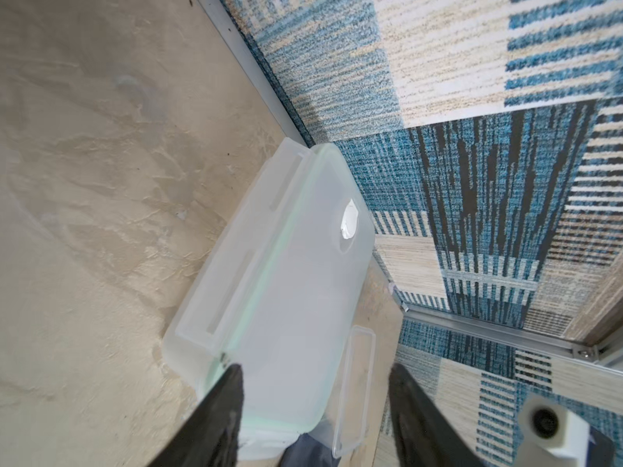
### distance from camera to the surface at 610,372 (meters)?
Close to 0.497 meters.

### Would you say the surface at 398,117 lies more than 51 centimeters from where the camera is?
No.

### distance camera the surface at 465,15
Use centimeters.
Depth: 16.6 centimeters.

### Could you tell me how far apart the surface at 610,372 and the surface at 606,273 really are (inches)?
Looks like 12.6 inches.

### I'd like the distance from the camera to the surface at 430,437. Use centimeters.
Its depth is about 6.4 centimeters.

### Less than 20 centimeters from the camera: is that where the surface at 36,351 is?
Yes.

